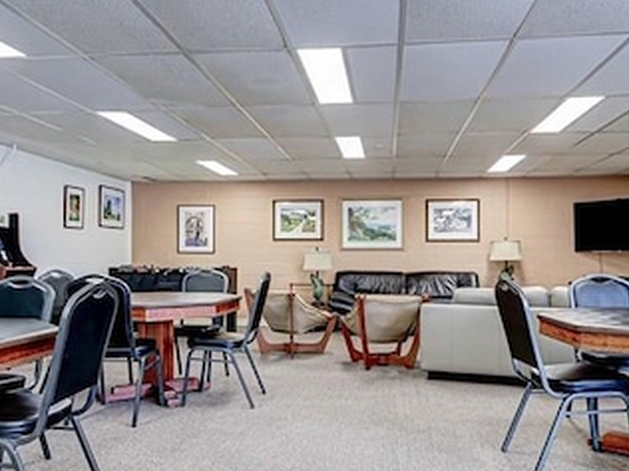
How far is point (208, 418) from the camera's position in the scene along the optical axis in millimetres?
3783

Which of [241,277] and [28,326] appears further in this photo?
[241,277]

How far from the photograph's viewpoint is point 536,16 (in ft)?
9.90

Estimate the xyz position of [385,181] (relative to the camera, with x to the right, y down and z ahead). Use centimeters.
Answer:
(114, -85, 912)

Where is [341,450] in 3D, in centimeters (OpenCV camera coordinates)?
(15, 121, 314)

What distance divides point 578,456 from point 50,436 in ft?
9.98

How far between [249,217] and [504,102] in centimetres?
549

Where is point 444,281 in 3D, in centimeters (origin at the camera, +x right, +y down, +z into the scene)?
(200, 71, 861)

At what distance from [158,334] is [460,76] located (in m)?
2.94

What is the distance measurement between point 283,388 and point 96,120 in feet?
9.75

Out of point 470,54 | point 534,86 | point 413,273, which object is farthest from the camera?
point 413,273

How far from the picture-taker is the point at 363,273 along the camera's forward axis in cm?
885

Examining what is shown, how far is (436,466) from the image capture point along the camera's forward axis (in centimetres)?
289

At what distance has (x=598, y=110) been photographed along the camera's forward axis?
4.89m

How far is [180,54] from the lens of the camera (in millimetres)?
3600

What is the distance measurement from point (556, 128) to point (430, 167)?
246 centimetres

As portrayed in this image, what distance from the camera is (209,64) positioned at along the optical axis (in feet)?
12.4

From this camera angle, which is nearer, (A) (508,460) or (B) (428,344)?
(A) (508,460)

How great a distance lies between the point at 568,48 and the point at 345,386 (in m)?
3.01

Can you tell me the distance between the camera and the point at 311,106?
478cm

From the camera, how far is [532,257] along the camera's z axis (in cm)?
876

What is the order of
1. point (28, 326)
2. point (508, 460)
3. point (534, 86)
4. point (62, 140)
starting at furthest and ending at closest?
1. point (62, 140)
2. point (534, 86)
3. point (508, 460)
4. point (28, 326)

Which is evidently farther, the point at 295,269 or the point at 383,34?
the point at 295,269
